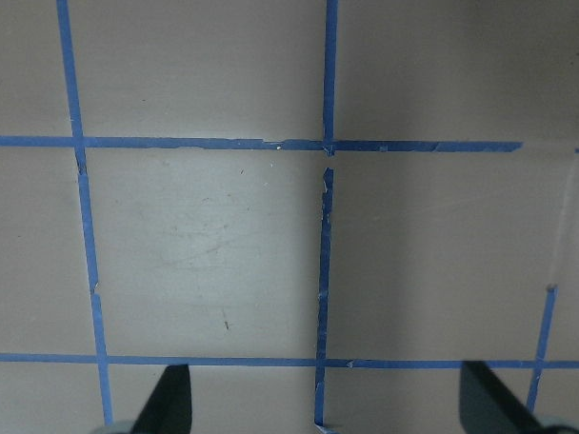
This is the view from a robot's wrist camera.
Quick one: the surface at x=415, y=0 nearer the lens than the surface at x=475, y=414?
nope

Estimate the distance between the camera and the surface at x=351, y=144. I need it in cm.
42.1 centimetres

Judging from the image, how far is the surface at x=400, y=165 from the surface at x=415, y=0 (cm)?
14.5 centimetres

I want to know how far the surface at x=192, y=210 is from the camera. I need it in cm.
43.8 centimetres

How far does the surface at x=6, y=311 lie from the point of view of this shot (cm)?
47.0 centimetres

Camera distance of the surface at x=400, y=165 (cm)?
42.6 centimetres

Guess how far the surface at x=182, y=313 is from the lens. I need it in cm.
47.0 centimetres

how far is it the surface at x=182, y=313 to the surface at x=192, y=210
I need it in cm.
11.5 centimetres

